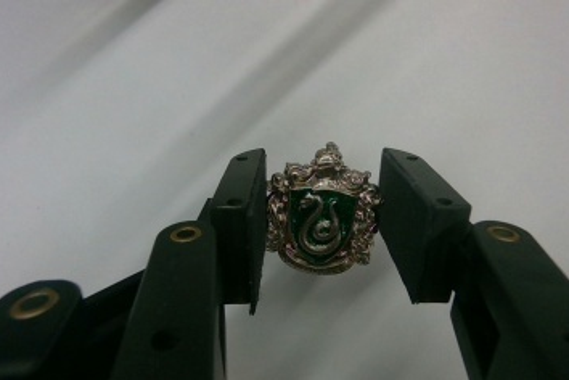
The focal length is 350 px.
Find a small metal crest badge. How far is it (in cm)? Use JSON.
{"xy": [323, 197], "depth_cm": 10.0}
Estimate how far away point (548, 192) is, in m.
0.132
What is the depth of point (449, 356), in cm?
12.1
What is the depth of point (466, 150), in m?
0.137
